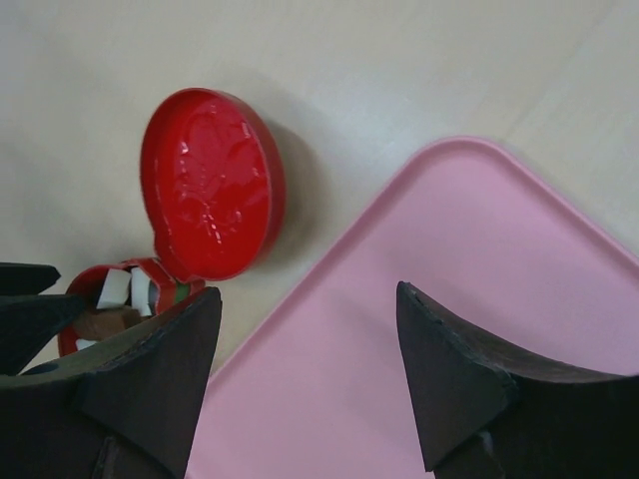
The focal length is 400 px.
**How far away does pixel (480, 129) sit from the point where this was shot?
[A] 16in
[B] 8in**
B

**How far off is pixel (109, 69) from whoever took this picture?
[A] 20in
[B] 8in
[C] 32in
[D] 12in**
D

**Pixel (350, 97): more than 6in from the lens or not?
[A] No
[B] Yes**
B

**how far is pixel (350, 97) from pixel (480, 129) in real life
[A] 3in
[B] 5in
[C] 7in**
A

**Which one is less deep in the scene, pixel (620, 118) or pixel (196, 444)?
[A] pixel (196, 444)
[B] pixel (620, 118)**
B

